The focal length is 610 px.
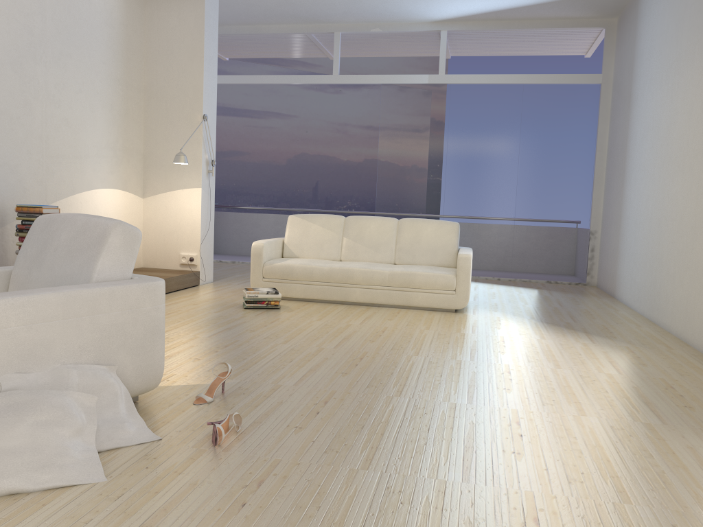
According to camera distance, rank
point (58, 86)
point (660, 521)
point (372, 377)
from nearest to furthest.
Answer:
point (660, 521)
point (372, 377)
point (58, 86)

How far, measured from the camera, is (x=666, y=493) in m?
2.11

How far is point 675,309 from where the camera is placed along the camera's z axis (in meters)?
5.04

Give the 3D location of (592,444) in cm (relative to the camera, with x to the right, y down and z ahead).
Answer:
(101, 75, 254)

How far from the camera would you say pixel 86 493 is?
76.2 inches

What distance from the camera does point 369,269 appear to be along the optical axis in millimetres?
5837

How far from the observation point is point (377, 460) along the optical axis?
228cm

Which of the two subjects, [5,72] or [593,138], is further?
[593,138]

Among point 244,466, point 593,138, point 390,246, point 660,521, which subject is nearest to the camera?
point 660,521

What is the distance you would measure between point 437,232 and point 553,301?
160cm

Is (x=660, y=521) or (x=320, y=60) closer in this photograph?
(x=660, y=521)

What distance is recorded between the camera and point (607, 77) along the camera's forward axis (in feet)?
26.7

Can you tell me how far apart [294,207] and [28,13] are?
923 centimetres

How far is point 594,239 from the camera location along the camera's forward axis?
8347 mm

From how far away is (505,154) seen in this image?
853cm

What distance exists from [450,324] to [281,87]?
998 cm

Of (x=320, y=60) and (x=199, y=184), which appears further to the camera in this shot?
(x=320, y=60)

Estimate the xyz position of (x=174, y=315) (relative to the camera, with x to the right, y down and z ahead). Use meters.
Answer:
(-1.45, 0.43, 4.97)

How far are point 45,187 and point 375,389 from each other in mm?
3771

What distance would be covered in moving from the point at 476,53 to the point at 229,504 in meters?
9.25

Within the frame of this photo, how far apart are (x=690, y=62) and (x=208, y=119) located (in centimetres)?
474

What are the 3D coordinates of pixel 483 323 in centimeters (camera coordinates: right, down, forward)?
(113, 51, 521)

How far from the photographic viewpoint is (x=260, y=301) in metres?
5.47
